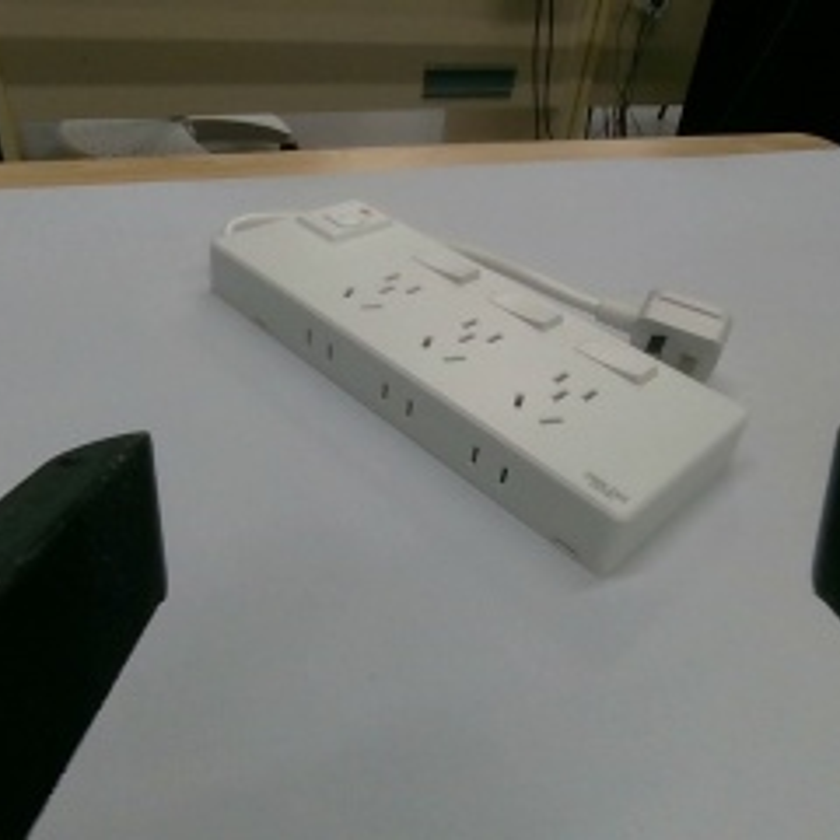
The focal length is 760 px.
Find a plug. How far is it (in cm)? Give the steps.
Position in the image: (680, 323)
Edge pixels: (640, 309), (719, 349)
Size in pixels = sqrt((719 - 640)^2 + (349 - 309)^2) = 89 px
Real size: about 3.4 cm
Depth = focal length * real size / size in pixels = 760 * 3.4 / 89 = 29.0 cm
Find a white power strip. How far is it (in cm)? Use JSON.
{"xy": [579, 428], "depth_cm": 25.1}
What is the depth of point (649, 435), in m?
0.252
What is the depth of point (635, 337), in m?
0.317
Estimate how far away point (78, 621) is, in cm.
7.8
